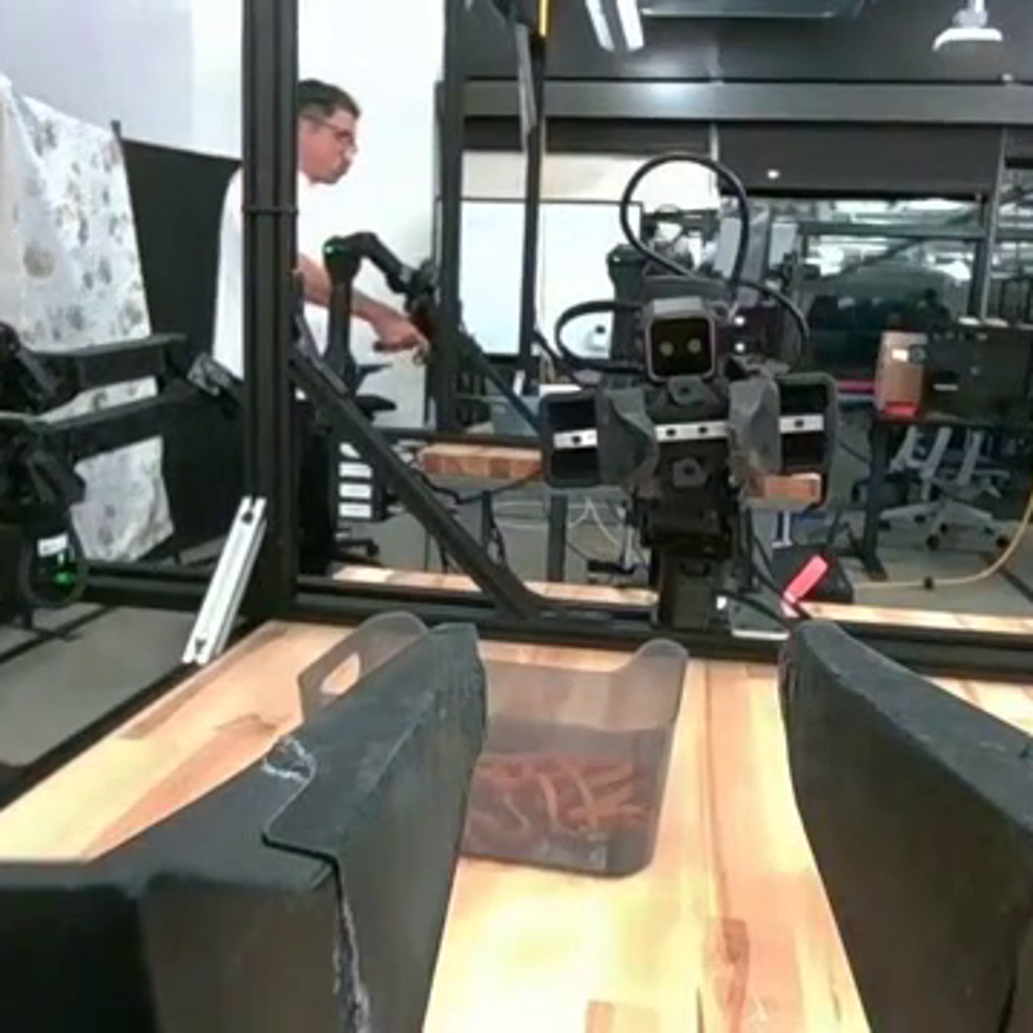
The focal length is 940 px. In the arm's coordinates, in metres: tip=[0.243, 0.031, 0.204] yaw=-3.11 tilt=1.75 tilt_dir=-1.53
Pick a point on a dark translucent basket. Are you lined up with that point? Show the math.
Dark translucent basket: at (566, 802)
Going straight down, the gripper lands: below the picture
Offset right in the picture ≈ 0.004 m
Offset up in the picture ≈ 0.311 m
Picture right, in the arm's axes = (cos(yaw), sin(yaw)) = (cos(-3.11), sin(-3.11)) = (-1.000, -0.032)
Picture up, in the arm's axes = (-sin(yaw), cos(yaw)) = (0.032, -1.000)
Move = offset right · picture right + offset up · picture up = 0.004 · (-1.000, -0.032) + 0.311 · (0.032, -1.000) = (0.006, -0.311) m
Goal = tip + move = (0.243, 0.031) + (0.006, -0.311) = (0.249, -0.280) m
Distance to move = √(0.006² + (-0.311)²) = 0.311 m
Lined up (within 0.02 m)? 0.311 ≥ 0.02, so no
